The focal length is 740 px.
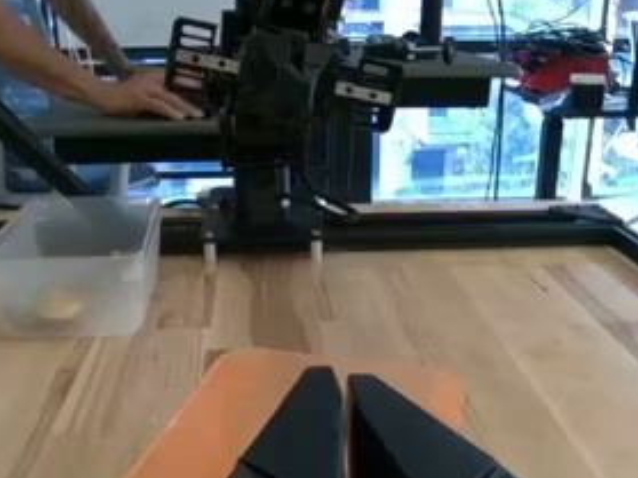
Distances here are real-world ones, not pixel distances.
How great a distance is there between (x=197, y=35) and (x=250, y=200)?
0.716ft

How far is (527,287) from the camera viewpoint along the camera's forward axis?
67.2 cm

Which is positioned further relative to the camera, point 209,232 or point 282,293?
point 209,232

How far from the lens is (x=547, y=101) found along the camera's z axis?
2.562 m

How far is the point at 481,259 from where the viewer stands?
0.746 m

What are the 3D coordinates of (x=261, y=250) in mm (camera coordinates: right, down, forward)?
(-59, 12, 761)

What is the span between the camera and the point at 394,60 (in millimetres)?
579

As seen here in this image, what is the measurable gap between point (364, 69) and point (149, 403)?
0.294 metres

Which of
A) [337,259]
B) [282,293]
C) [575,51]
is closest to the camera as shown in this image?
[282,293]

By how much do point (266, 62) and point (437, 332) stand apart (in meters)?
0.243

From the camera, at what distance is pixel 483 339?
1.861 feet

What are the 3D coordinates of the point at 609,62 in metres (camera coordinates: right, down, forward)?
(0.960, -0.582, 2.510)

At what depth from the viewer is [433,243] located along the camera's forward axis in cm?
78.0

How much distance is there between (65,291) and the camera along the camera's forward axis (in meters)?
0.550

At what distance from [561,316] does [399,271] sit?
16.4 centimetres

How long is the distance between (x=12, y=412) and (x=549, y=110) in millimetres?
2358

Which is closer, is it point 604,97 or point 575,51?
point 604,97

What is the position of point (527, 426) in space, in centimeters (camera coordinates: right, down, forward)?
(12.7, 11.5, 45.2)

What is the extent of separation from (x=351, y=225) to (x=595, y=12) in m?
3.310

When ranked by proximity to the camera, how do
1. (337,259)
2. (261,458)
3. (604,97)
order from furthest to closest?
(604,97) > (337,259) > (261,458)

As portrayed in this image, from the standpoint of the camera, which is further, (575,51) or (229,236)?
(575,51)

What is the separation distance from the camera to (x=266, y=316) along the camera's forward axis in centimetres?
60.6

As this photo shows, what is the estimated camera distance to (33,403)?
1.543 feet
